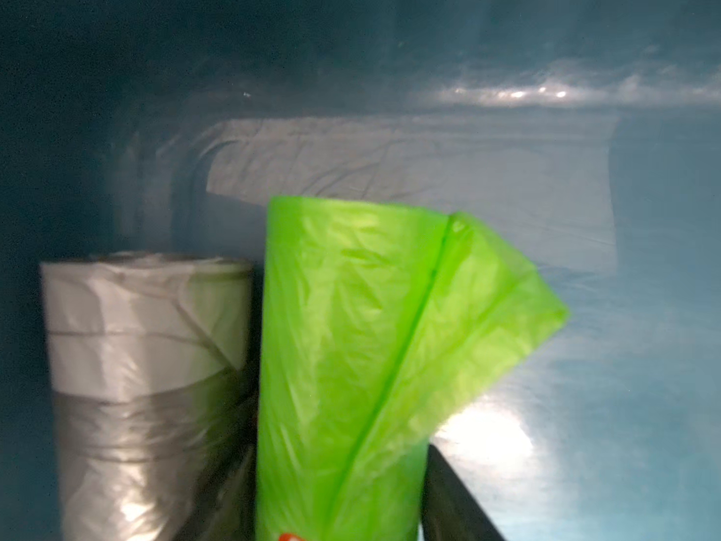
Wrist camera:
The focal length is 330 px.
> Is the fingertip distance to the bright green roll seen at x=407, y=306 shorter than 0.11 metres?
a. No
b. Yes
b
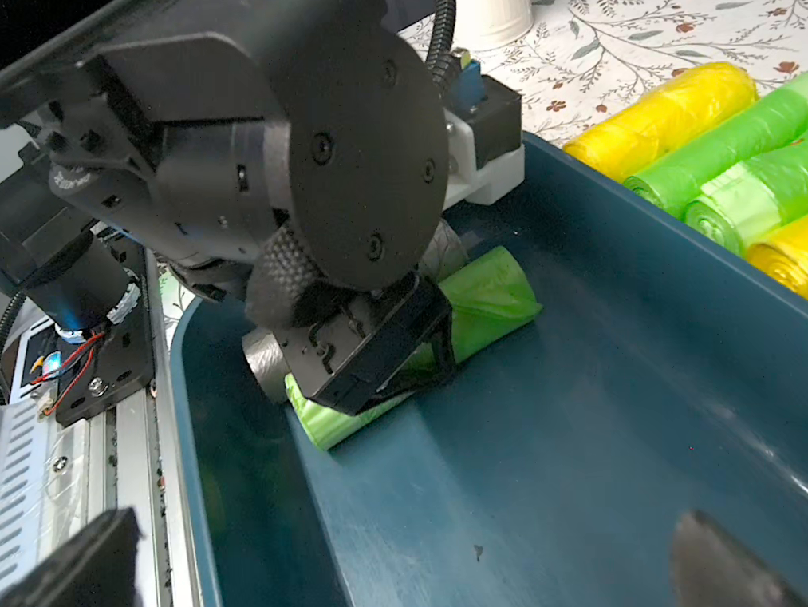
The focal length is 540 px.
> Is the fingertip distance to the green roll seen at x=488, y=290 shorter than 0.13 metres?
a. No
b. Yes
a
